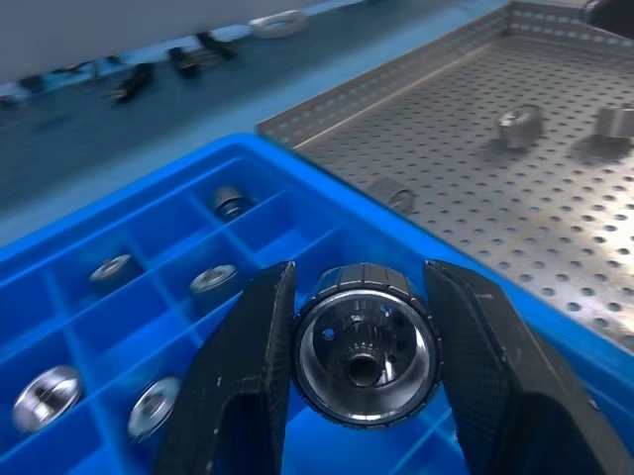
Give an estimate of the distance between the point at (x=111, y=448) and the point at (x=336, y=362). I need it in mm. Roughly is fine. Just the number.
136
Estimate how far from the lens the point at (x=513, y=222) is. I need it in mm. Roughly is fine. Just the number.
283
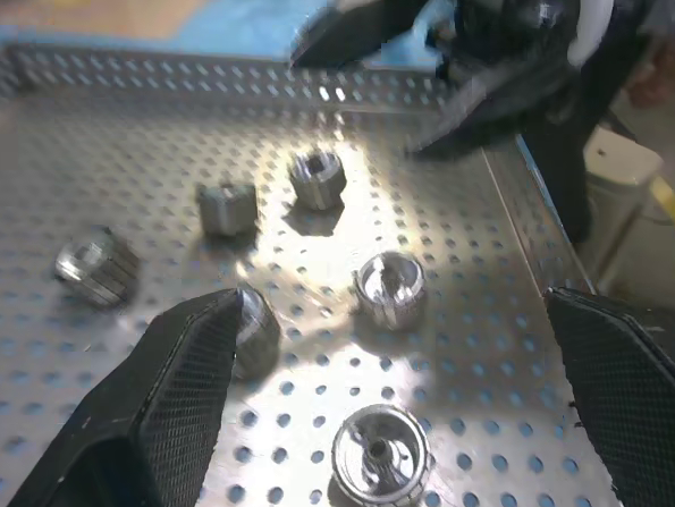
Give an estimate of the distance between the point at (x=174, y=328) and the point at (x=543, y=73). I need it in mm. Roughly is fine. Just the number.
152
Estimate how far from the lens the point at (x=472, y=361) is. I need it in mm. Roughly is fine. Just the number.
214
